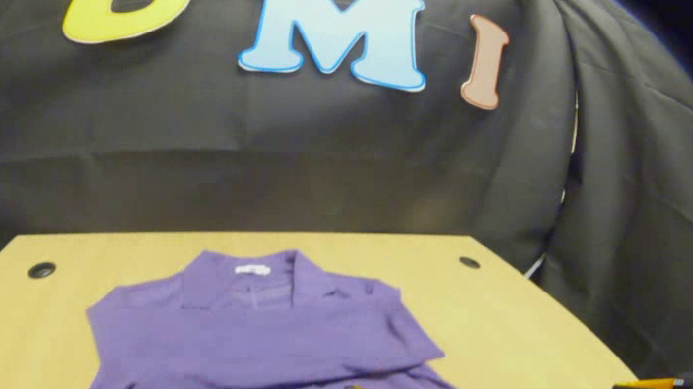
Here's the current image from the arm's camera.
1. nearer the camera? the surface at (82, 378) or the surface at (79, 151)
the surface at (82, 378)
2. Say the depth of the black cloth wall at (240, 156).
62.1 centimeters
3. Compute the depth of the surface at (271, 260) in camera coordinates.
53.2 centimeters
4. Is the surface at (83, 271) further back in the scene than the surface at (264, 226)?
no
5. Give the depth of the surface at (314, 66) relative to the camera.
61.7 centimeters
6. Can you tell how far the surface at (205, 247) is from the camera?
56.7 centimeters
